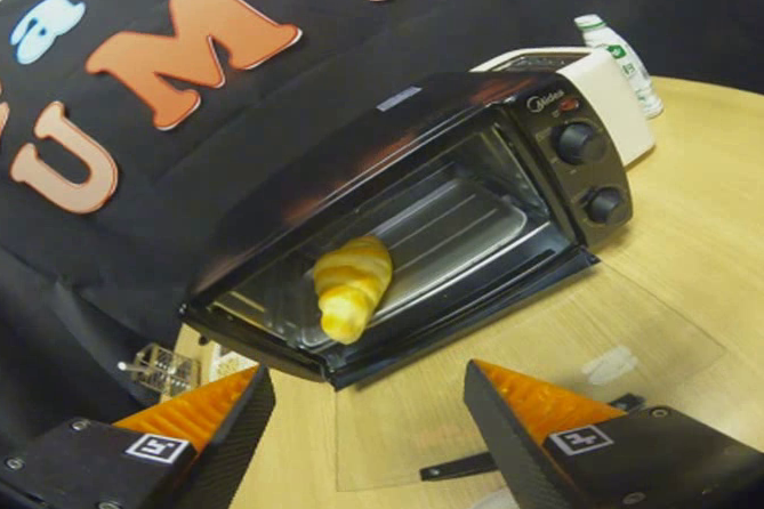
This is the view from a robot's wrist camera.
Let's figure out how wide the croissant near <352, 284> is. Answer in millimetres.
67 mm

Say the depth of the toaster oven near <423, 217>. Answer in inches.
15.8 in

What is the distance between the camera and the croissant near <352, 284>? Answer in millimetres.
328 mm

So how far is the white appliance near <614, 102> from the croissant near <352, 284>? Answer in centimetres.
33.2 cm

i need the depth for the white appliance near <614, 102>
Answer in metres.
0.284 m

